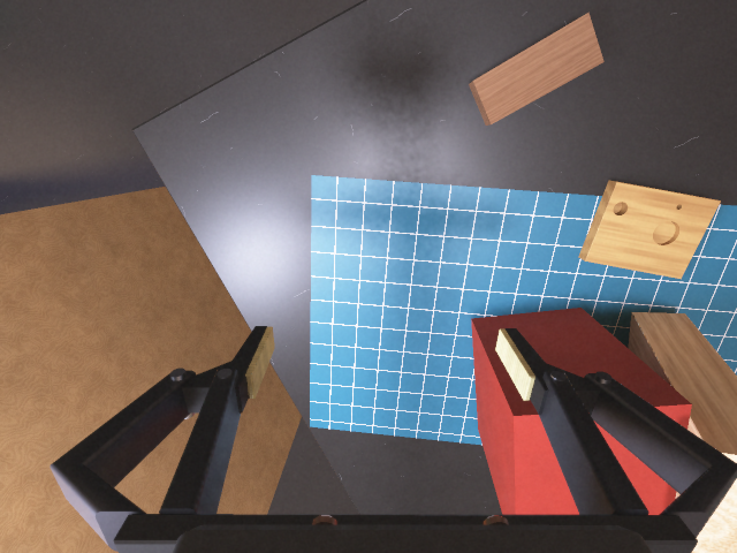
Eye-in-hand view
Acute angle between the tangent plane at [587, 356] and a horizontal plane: 90°
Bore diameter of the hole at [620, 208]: 1.1 centimetres
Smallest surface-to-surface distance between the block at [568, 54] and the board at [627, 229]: 8.3 centimetres
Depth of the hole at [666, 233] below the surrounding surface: 0.5 centimetres
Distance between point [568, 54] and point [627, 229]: 13.9 centimetres
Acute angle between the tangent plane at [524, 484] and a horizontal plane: 0°
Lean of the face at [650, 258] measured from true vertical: 90°
